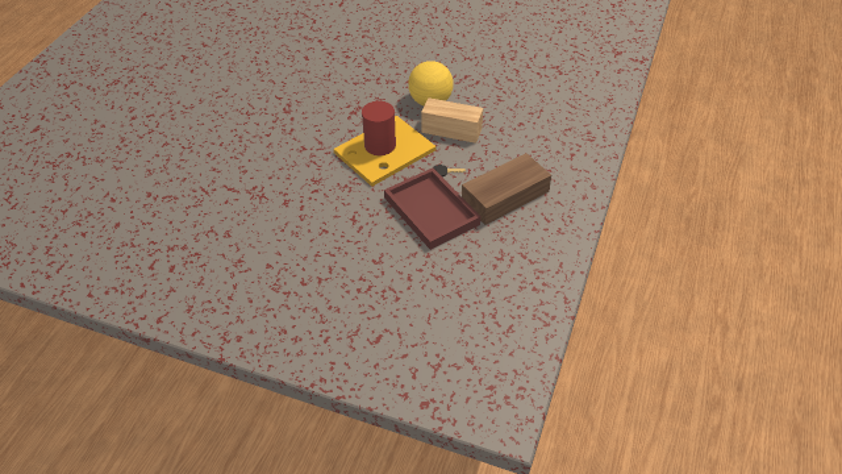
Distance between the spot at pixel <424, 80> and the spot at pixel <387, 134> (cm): 11.5
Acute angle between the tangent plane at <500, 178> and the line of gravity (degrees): 90
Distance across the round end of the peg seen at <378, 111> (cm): 4.4
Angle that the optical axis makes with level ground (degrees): 48
